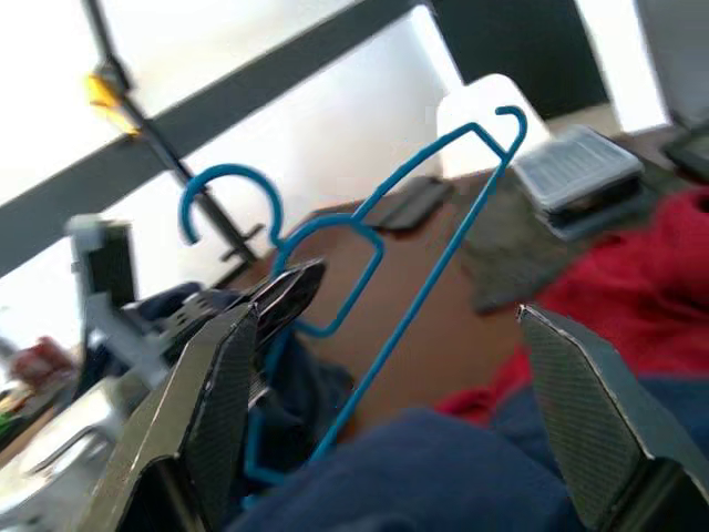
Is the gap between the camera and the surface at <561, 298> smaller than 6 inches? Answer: Nope
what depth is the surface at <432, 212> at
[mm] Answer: About 652 millimeters
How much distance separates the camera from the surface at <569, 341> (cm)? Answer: About 8.8 centimeters
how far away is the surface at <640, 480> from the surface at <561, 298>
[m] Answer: About 0.287 meters
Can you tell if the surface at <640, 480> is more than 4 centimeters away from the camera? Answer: Yep
